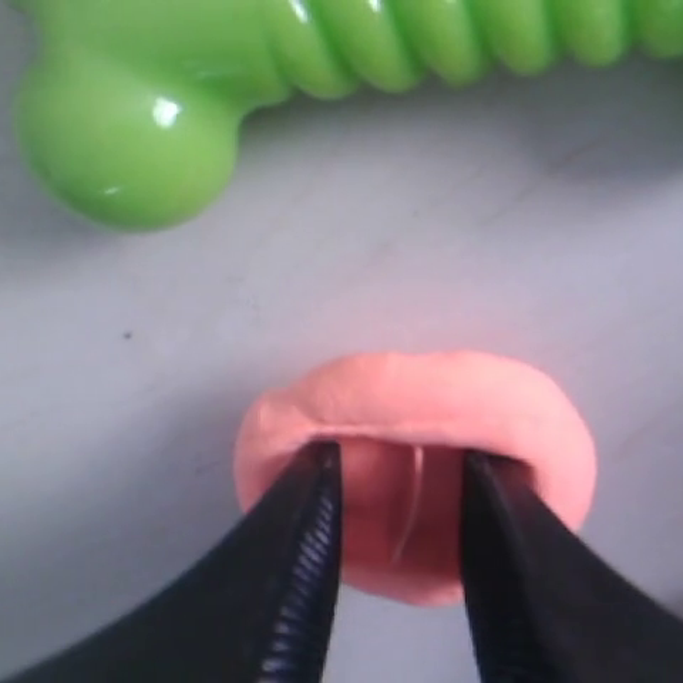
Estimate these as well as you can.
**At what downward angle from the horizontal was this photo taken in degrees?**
66

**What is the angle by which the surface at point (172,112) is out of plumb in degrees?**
61

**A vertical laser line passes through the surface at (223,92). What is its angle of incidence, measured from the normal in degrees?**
43

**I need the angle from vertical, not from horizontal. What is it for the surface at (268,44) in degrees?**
68

